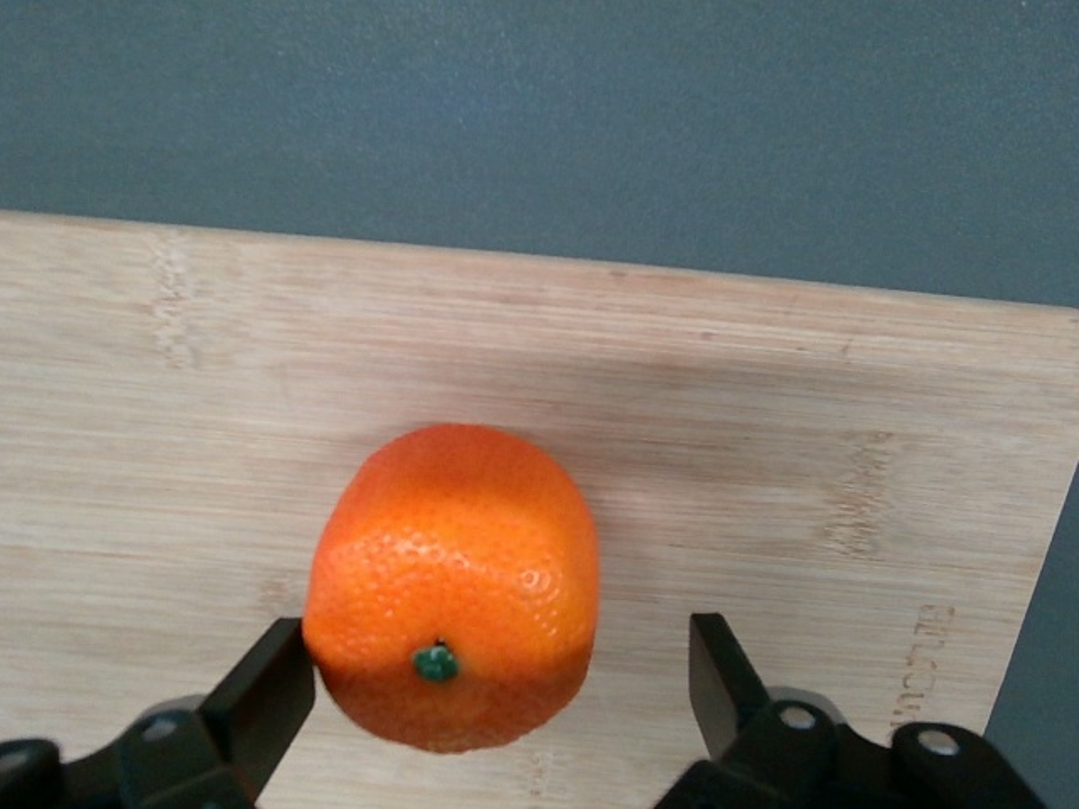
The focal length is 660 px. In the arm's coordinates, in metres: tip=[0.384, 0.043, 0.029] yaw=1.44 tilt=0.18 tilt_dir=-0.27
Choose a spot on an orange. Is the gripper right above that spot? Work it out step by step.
Orange: pixel (450, 610)
Spot straight below the gripper: (503, 658)
Gap right in the picture ~ -0.006 m
Gap up in the picture ~ 0.033 m
Picture right, in the arm's axes = (cos(yaw), sin(yaw)) = (cos(1.44), sin(1.44)) = (0.130, 0.991)
Picture up, in the arm's axes = (-sin(yaw), cos(yaw)) = (-0.991, 0.130)
Move = gap right * picture right + gap up * picture up = -0.006 * (0.130, 0.991) + 0.033 * (-0.991, 0.130) = (-0.033, -0.002) m
Goal = tip + move = (0.384, 0.043) + (-0.033, -0.002) = (0.351, 0.041) m
Length of the move = sqrt((-0.033)**2 + (-0.002)**2) = 0.033 m
Lined up (within 0.02 m)? 0.033 >= 0.02, so no
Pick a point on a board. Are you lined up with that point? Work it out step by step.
Board: pixel (821, 464)
Spot straight below the gripper: (503, 658)
Gap right in the picture ~ 0.083 m
Gap up in the picture ~ 0.043 m
Picture right, in the arm's axes = (cos(yaw), sin(yaw)) = (cos(1.44), sin(1.44)) = (0.130, 0.991)
Picture up, in the arm's axes = (-sin(yaw), cos(yaw)) = (-0.991, 0.130)
Move = gap right * picture right + gap up * picture up = 0.083 * (0.130, 0.991) + 0.043 * (-0.991, 0.130) = (-0.032, 0.088) m
Goal = tip + move = (0.384, 0.043) + (-0.032, 0.088) = (0.352, 0.131) m
Length of the move = sqrt((-0.032)**2 + 0.088**2) = 0.094 m
Lined up (within 0.02 m)? 0.094 >= 0.02, so no
